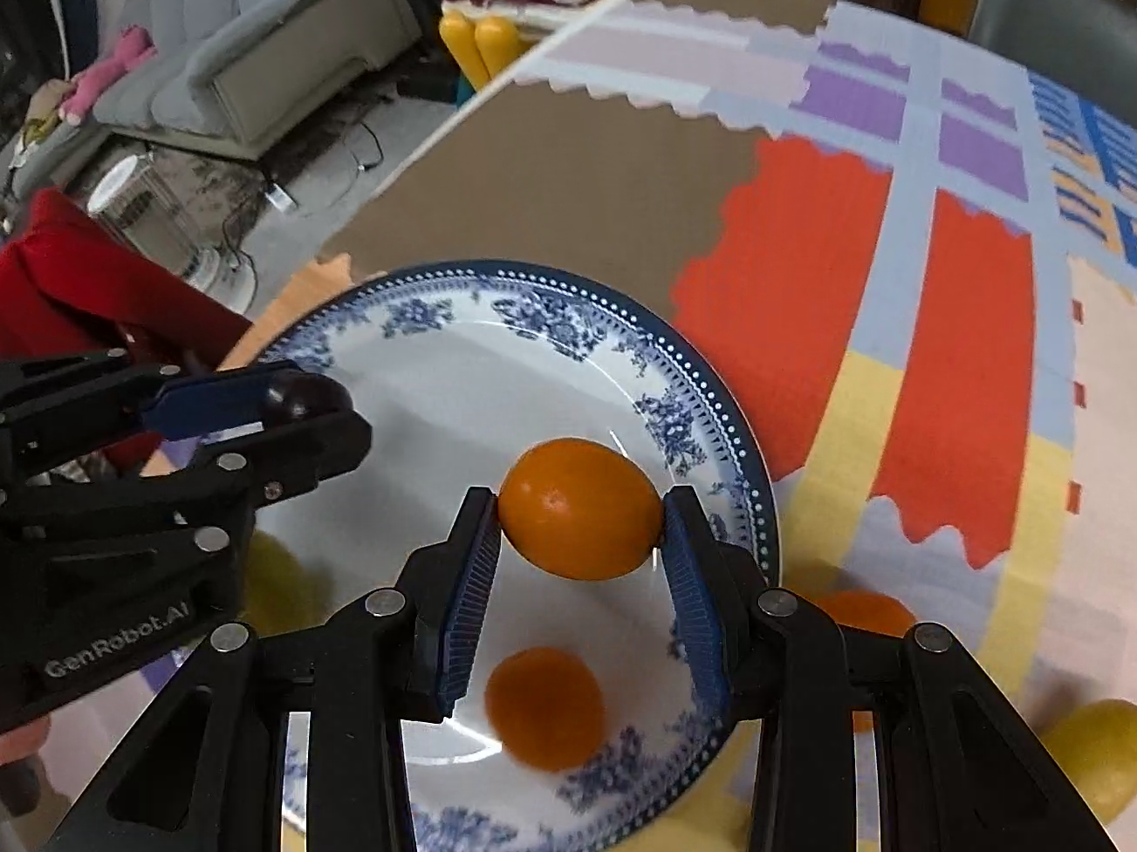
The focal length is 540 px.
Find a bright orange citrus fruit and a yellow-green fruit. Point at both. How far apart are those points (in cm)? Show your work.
Bright orange citrus fruit: at (583, 514), depth ≈ 10.4 cm
Yellow-green fruit: at (277, 589), depth ≈ 12.7 cm
Offset across the image ≈ 9.4 cm
Depth offset = 12.7 - 10.4 = 2.3 cm
Straight-line distance = √(offset across the image² + depth offset²) = √(9.4² + 2.3²) = 9.7 cm
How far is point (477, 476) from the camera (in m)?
0.170
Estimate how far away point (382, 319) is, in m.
0.202
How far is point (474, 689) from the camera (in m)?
0.133
